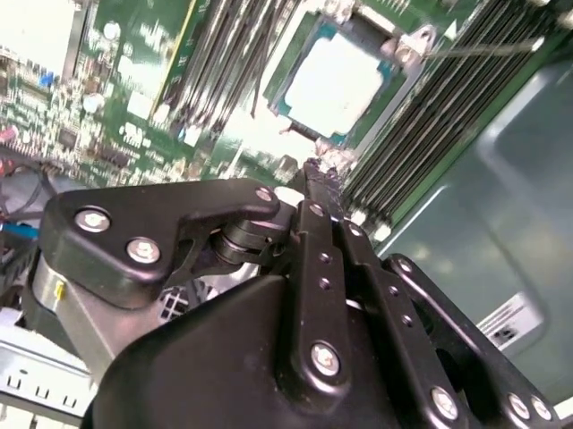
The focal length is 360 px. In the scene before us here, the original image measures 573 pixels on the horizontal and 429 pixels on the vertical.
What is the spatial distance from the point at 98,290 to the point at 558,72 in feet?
0.76

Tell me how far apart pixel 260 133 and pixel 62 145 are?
13.3 centimetres

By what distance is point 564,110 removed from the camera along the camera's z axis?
17.0cm

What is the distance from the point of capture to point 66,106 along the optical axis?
0.718 ft

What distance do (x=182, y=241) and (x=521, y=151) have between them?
178 mm

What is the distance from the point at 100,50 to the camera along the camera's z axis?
0.20m

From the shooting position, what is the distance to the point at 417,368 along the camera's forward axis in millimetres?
70

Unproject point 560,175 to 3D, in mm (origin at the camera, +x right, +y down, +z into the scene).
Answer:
(121, -16, 155)

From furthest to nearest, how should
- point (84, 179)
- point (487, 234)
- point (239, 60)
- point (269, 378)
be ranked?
point (84, 179), point (239, 60), point (487, 234), point (269, 378)

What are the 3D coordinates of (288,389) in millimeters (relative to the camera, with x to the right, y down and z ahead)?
(1, 30, 60)

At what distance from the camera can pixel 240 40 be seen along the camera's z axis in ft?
0.62

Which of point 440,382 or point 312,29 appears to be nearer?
point 440,382

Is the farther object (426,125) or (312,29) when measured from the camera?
(426,125)

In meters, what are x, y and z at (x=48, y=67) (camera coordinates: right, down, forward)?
(-0.134, -0.083, 0.199)

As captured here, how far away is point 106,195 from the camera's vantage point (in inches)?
3.12

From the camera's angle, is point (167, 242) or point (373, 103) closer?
point (167, 242)

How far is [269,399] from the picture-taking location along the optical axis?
5.9 cm

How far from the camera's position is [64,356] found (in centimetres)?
22.3

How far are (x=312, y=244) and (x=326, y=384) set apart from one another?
44mm

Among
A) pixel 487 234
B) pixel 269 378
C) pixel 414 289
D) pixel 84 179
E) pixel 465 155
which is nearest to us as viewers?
pixel 269 378

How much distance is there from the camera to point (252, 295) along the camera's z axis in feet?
0.26

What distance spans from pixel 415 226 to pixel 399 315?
0.525 feet
